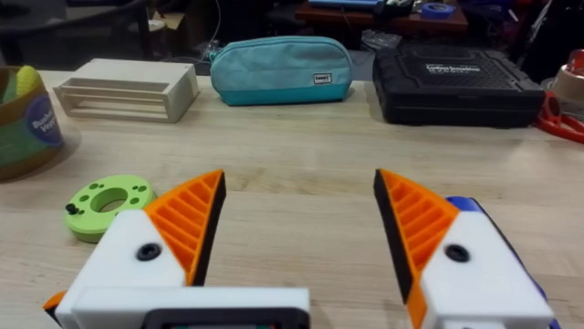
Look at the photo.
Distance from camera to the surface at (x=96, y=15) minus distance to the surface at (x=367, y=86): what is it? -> 415 millimeters
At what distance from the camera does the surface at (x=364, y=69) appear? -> 1477 millimeters
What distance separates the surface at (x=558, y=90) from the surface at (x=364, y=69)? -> 1006 millimeters
